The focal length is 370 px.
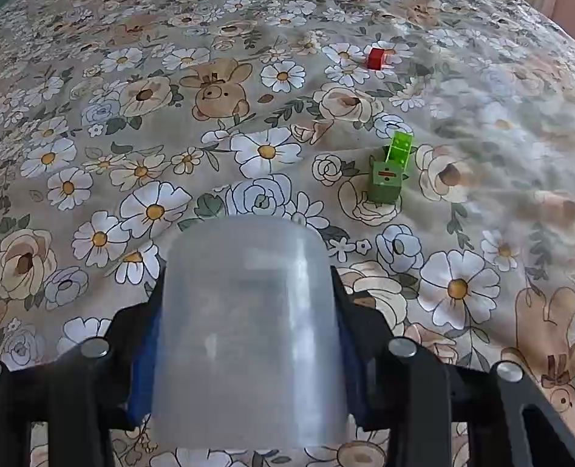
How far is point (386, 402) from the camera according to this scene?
2.84 inches

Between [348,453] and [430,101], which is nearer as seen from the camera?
[348,453]

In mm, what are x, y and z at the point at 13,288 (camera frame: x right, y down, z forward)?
(-275, 66, 302)

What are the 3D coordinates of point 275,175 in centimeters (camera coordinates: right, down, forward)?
(-1.2, -6.0, 38.6)

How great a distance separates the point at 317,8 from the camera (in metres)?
0.65

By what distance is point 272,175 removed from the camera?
0.39 meters

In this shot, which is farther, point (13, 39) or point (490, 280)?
point (13, 39)

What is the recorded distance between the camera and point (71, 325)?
0.28 meters

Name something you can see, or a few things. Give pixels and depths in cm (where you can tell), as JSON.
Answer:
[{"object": "small red box", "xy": [376, 57], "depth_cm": 50.2}, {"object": "clear plastic cup", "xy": [248, 328]}, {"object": "flowered bed", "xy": [126, 121], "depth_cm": 44.6}, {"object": "green box", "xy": [391, 170], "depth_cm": 35.5}]

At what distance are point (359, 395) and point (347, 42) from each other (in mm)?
606

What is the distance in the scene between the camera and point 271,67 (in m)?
0.51

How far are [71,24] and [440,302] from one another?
0.97 metres

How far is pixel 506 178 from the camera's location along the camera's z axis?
1.256 ft

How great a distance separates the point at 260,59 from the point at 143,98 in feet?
0.62

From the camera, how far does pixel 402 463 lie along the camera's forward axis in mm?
52

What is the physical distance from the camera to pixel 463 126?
0.43m

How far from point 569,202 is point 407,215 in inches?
8.78

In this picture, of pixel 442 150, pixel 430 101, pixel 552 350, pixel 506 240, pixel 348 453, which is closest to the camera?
pixel 348 453
